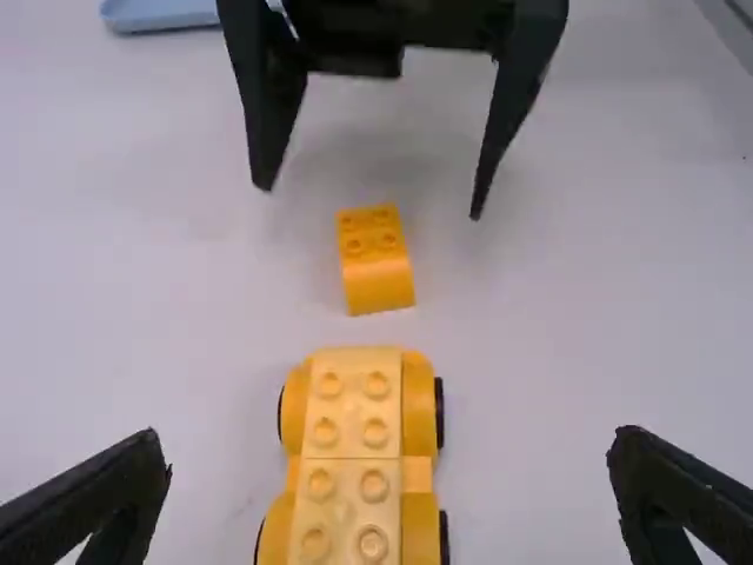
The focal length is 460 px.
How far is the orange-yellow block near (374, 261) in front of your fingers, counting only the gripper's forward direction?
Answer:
12.5 centimeters
